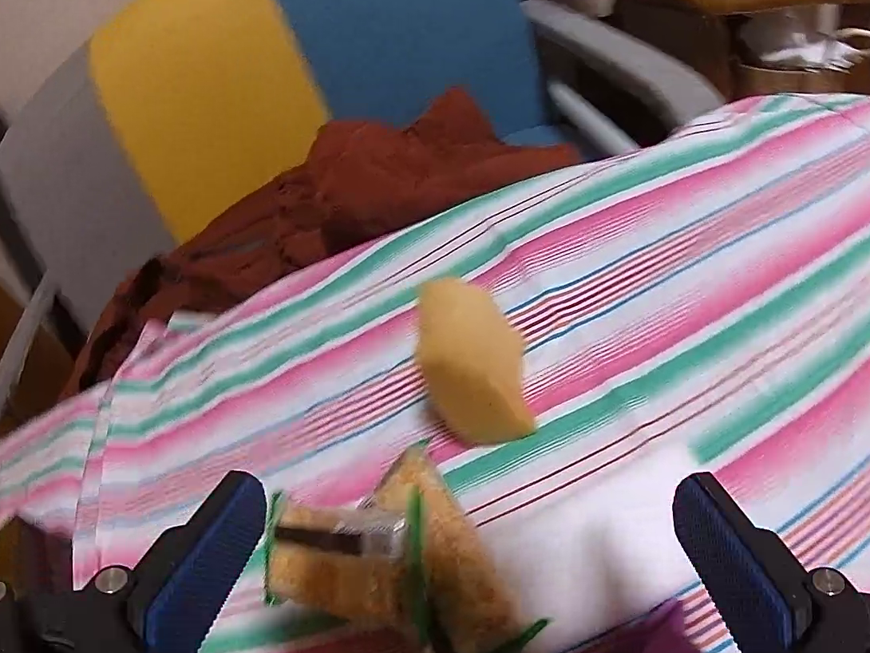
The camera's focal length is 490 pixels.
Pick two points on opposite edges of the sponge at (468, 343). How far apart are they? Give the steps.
True span ≈ 7.8 cm
Edges: (459, 279), (483, 444)
Span in pixels = √((483 - 459)² + (444 - 279)²) = 167 px
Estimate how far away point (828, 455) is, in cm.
17.5
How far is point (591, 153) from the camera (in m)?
0.735
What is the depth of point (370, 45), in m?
0.684
